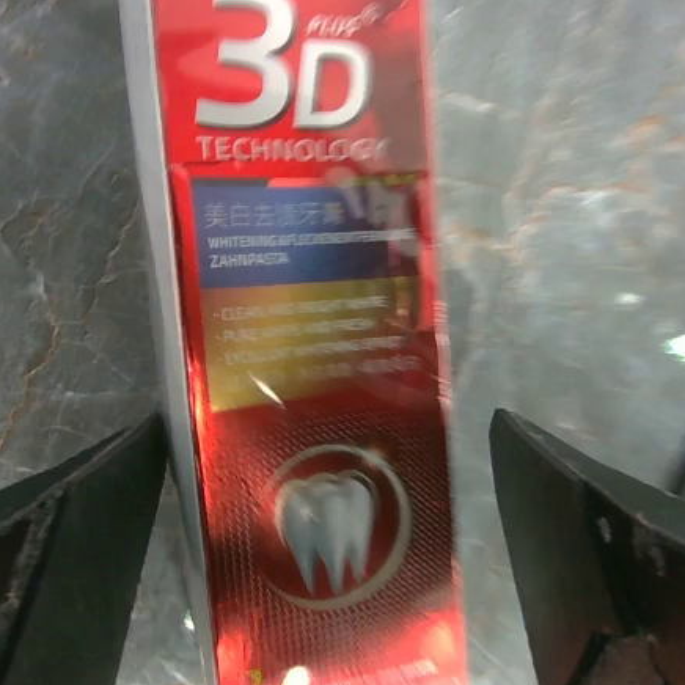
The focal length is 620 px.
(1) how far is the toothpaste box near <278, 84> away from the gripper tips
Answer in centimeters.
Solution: 7.8 cm
